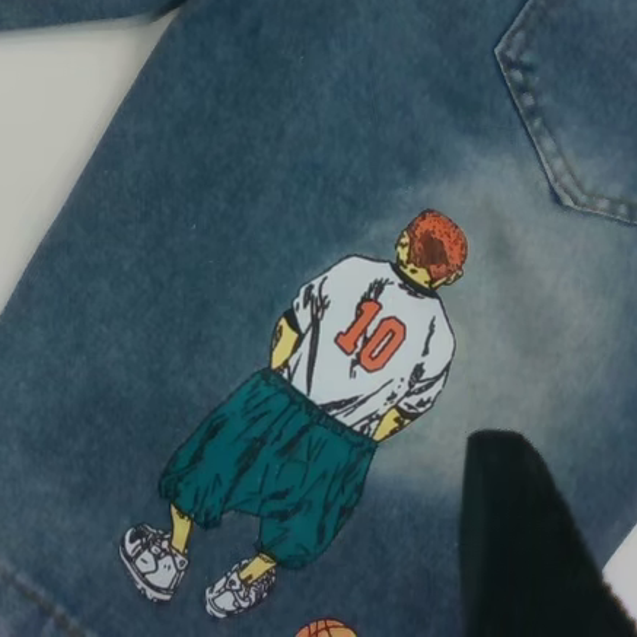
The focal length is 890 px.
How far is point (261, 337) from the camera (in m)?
0.31
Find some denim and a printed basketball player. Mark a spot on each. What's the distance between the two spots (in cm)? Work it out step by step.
Denim: pixel (335, 89), depth ≈ 33.1 cm
Printed basketball player: pixel (280, 455), depth ≈ 30.9 cm
Difference across the image ≈ 13.4 cm
Depth difference = 33.1 − 30.9 = 2.2 cm
Straight-line distance = √(difference across the image² + depth difference²) = √(13.4² + 2.2²) = 13.6 cm
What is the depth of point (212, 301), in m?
0.31
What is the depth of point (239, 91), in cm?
32.5
